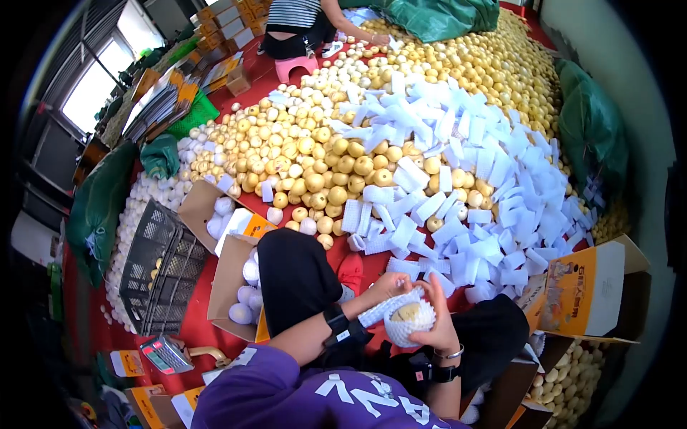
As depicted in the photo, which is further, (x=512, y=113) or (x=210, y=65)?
(x=210, y=65)

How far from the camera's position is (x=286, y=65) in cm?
121.2

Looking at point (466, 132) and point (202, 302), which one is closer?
point (466, 132)

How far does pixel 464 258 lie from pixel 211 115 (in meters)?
1.782

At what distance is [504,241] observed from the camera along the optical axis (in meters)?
0.652

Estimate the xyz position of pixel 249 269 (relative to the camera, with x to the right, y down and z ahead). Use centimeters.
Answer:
(-32.3, 17.7, 66.1)

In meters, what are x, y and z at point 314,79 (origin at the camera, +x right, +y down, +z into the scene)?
(-0.193, -0.797, 1.102)

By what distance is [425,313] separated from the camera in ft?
0.972

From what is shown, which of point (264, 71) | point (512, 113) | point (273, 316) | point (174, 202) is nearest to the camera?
point (273, 316)

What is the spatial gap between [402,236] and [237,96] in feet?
5.239

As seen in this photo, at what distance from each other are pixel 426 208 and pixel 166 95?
1555 mm

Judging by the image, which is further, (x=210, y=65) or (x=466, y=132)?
(x=210, y=65)

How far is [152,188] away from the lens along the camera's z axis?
1.072 m

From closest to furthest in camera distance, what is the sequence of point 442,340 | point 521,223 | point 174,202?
point 442,340
point 521,223
point 174,202

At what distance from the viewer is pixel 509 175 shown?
645 mm

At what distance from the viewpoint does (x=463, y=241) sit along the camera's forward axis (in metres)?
0.712

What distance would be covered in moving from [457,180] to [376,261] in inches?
16.67

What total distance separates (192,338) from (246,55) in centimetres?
236.8

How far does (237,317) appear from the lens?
0.607 m

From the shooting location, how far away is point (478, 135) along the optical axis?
0.685 meters

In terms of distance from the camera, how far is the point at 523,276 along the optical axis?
2.000ft

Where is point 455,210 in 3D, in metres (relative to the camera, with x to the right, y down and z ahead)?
(0.395, -0.018, 0.736)

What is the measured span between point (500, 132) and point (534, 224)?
1.284ft
